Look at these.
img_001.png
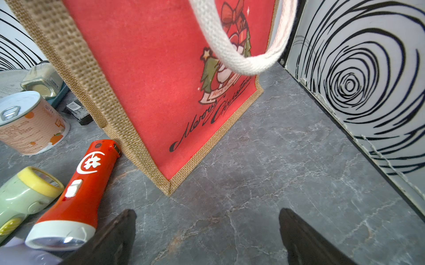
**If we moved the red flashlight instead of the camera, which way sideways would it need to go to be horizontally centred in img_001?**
Right

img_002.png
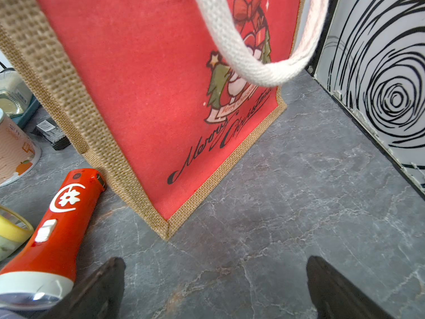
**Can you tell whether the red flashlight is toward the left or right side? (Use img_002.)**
Left

